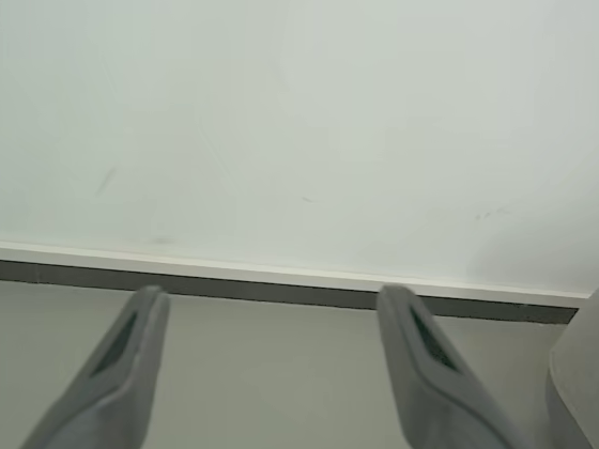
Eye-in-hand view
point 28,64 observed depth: 0.609 metres.
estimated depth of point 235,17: 0.617 metres.
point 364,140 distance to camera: 0.724 metres.
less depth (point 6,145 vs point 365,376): Point 6,145.
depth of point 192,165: 0.708 metres.
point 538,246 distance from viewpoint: 0.868 metres.
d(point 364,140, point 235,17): 0.231 metres.
